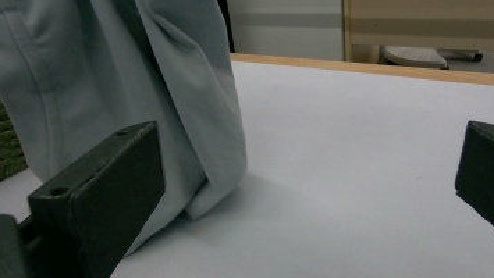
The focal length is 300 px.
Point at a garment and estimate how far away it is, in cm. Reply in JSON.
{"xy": [109, 54], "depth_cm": 20.8}
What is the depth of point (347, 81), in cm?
46.7
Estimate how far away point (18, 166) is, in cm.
35.4
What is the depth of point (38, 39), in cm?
18.7
